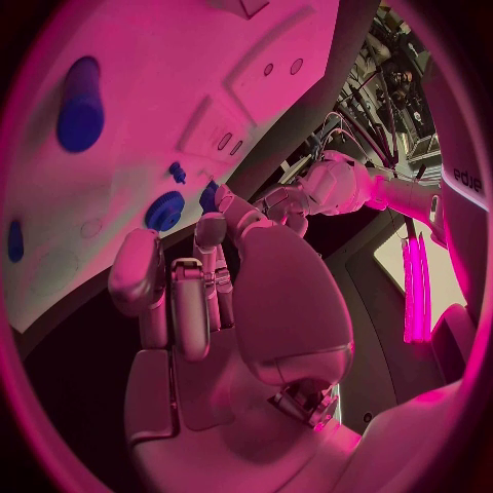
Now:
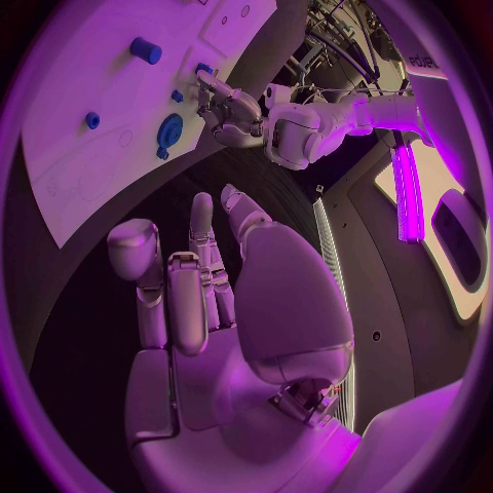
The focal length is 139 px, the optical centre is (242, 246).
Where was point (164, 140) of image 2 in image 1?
[155, 223]
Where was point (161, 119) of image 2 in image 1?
[152, 198]
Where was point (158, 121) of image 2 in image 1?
[147, 201]
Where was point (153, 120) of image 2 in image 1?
[138, 200]
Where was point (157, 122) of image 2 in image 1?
[145, 202]
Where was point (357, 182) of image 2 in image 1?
[356, 254]
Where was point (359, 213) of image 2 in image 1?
[357, 286]
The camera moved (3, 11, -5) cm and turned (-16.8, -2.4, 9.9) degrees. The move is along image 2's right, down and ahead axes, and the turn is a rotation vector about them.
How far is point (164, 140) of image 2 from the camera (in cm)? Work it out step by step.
Match in image 1: (155, 223)
Lens distortion: too large to triangulate
Estimated depth ≈ 20.7 cm
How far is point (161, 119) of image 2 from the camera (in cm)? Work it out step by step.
Match in image 1: (152, 198)
Lens distortion: too large to triangulate
Estimated depth ≈ 17.7 cm
